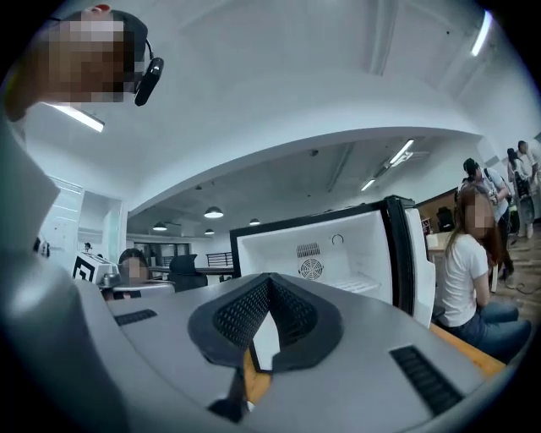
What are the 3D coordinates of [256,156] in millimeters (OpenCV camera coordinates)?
(-159, -631, 1357)

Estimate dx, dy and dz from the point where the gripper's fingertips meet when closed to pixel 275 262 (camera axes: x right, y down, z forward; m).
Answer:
(0.024, 0.143, 0.383)

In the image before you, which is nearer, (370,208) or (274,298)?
(274,298)

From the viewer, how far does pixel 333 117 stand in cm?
114.6

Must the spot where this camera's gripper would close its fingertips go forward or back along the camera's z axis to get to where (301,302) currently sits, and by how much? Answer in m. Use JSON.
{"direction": "back", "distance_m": 0.038}

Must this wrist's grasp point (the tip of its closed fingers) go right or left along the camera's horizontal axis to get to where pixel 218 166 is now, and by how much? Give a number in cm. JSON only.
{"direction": "left", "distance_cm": 61.0}

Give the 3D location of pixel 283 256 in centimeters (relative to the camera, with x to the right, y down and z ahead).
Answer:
(5.1, 17.1, 48.8)

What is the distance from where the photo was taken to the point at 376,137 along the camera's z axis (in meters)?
1.129

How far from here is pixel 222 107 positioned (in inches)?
64.03

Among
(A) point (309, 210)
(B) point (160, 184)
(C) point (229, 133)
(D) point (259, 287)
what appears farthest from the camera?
(A) point (309, 210)

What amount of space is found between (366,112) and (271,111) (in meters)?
1.158

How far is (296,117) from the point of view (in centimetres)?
126.4

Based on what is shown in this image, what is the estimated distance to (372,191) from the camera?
463.0cm

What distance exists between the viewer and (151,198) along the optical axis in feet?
5.717

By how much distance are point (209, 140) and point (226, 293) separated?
1.981m

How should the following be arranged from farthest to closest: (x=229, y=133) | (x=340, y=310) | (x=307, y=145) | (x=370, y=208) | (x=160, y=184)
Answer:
(x=160, y=184)
(x=229, y=133)
(x=307, y=145)
(x=370, y=208)
(x=340, y=310)

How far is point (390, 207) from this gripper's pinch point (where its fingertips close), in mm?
312

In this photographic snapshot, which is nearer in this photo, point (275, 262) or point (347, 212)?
point (347, 212)

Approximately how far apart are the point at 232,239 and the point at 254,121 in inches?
64.43

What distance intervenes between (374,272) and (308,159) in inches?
120.21

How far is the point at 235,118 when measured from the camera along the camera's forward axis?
4.921ft

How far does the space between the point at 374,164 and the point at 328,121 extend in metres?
3.612

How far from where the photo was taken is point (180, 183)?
5.137 feet

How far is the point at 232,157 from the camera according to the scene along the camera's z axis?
1358mm

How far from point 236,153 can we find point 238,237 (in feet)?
4.308

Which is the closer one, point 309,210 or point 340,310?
point 340,310

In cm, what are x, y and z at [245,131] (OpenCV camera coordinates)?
(-30.8, -100.1, 139.7)
